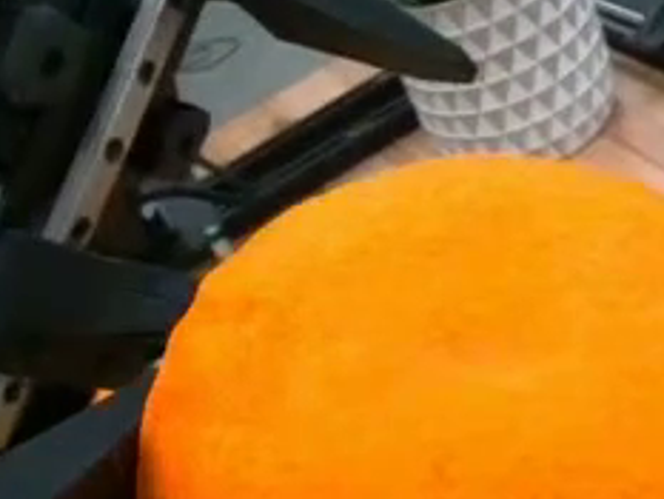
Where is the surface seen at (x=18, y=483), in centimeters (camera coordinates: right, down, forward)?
(-2.5, 1.9, 7.7)

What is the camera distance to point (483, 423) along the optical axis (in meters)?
0.072

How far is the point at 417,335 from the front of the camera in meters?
0.078

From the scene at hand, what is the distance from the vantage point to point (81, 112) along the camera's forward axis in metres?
0.213

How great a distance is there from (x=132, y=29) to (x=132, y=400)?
142 mm

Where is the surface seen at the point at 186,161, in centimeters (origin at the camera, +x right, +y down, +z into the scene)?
(-3.7, -2.3, 24.5)

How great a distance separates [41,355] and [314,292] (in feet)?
0.453

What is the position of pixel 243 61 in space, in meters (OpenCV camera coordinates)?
(-0.283, -0.623, 3.080)

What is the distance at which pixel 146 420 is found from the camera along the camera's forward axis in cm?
8.9

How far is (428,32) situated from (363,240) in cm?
12.6

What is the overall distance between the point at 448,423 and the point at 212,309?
26mm

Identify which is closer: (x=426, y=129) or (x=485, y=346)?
(x=485, y=346)

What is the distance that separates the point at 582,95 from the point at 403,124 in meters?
0.153

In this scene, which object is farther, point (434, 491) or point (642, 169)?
point (642, 169)

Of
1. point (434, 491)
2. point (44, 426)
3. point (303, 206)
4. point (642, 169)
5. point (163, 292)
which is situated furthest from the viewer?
point (642, 169)

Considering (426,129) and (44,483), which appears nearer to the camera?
(44,483)

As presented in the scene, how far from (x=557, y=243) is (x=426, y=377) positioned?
0.018 m

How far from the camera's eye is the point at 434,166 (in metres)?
0.092

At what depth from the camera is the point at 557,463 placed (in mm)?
69

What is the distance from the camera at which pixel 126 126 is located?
220mm

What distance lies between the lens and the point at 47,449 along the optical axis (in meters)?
0.084

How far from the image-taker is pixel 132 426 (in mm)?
90

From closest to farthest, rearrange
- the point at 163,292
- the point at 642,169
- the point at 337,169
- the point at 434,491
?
the point at 434,491
the point at 163,292
the point at 642,169
the point at 337,169
